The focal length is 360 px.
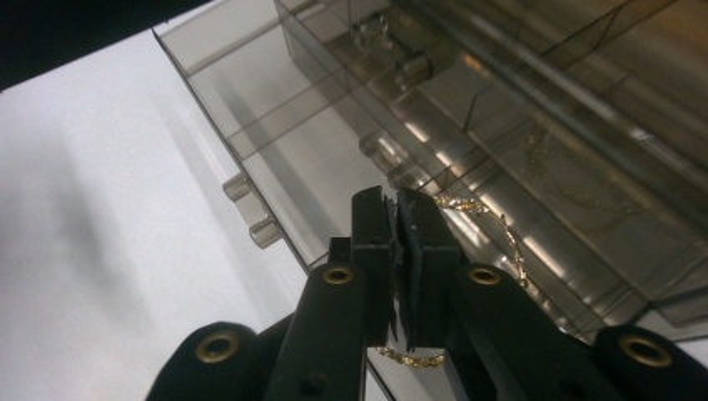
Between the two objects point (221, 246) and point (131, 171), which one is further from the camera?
point (131, 171)

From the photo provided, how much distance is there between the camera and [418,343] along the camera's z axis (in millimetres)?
79

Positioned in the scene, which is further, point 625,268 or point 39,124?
point 39,124

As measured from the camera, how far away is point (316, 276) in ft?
0.232

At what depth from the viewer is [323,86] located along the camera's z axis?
219 millimetres

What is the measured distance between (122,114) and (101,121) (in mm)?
14

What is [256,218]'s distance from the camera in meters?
0.143

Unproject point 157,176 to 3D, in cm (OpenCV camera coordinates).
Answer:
(-11.6, -1.4, 21.5)

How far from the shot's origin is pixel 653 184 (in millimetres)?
77

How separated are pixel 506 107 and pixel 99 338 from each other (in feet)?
0.662

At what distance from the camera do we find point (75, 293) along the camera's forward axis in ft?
0.603

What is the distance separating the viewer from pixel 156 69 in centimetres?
26.2

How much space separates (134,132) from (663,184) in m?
0.263

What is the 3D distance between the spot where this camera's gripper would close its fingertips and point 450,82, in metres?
0.050

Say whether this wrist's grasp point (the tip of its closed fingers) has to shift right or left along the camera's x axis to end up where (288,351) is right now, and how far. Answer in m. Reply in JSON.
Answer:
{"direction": "left", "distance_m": 0.018}

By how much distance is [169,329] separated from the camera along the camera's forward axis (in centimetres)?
17.2

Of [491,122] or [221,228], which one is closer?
[491,122]

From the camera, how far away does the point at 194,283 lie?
0.598 ft

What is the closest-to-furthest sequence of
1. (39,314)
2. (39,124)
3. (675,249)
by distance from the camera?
(675,249), (39,314), (39,124)

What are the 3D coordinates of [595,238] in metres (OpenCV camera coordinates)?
(0.067, 0.010, 0.099)

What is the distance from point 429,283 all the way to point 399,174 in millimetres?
119

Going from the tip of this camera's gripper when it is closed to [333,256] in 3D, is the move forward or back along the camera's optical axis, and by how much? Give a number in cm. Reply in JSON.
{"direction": "back", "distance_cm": 2.9}

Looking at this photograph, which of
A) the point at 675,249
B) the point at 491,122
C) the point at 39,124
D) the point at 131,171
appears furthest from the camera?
the point at 39,124

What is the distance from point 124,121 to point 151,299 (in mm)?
128

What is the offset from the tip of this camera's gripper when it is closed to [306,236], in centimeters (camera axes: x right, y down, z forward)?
(-3.3, 1.2, 7.8)

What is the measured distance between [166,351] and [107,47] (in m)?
0.245

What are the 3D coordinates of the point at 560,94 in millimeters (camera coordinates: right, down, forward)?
(51, -26, 90)
